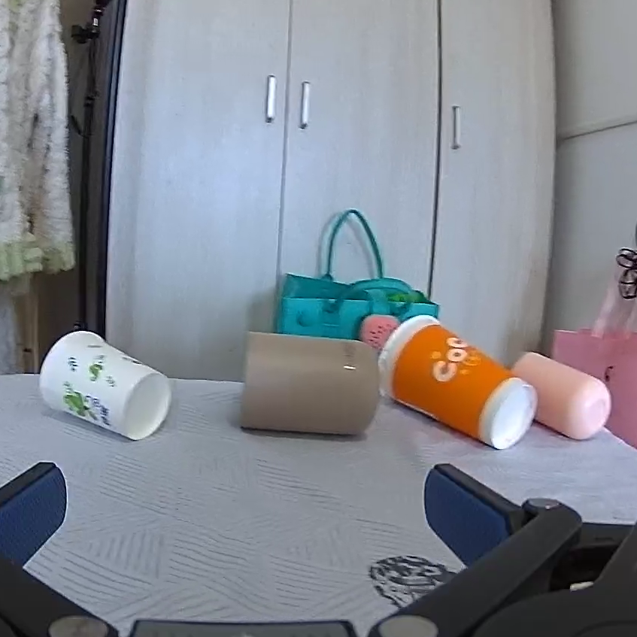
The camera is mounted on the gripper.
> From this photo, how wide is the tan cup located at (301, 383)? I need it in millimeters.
About 101 mm
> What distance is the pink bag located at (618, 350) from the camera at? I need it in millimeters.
About 910 mm
